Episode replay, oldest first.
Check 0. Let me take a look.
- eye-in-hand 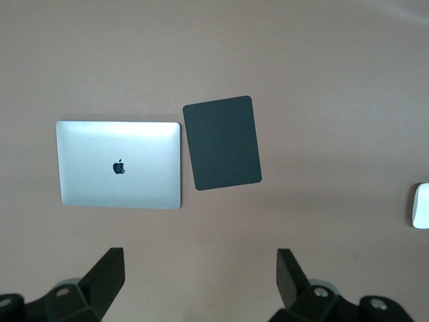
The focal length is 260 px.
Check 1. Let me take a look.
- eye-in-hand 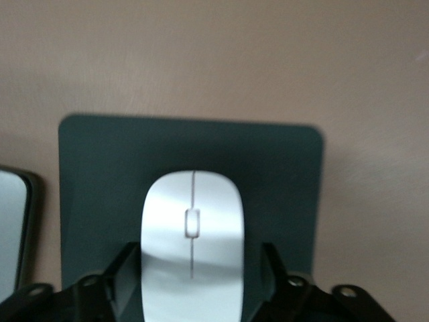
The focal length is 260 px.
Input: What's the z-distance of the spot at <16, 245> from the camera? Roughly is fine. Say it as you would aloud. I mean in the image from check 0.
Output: sixty-nine centimetres
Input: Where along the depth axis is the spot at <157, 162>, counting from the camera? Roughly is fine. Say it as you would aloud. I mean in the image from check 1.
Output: sixteen centimetres
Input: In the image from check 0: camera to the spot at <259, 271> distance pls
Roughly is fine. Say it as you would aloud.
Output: sixty-seven centimetres
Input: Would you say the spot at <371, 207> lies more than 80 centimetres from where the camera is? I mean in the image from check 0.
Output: no
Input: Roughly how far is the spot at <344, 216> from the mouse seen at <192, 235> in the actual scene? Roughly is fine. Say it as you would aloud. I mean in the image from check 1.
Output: ten centimetres
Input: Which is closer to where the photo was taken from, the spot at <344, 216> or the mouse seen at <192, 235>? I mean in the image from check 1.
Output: the mouse seen at <192, 235>
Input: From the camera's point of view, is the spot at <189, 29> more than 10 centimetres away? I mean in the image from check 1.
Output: yes
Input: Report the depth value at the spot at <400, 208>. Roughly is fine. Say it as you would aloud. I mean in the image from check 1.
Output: seventeen centimetres
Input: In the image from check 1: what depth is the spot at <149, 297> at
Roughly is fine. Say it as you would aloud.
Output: fifteen centimetres
